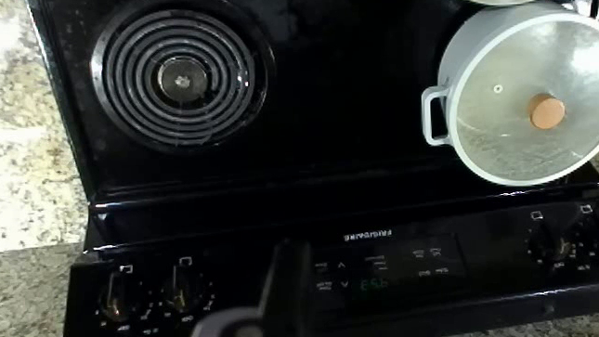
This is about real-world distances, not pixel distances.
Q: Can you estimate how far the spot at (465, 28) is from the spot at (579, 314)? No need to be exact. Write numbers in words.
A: forty-one centimetres
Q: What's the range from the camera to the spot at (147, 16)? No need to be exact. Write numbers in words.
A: eighty-three centimetres
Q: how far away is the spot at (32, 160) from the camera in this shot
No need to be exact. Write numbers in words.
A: ninety-nine centimetres
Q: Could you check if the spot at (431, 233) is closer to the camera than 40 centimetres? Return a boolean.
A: false
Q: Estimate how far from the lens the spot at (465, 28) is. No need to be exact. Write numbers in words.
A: eighty-five centimetres
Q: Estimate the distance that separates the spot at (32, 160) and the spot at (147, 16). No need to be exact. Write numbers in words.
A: thirty centimetres
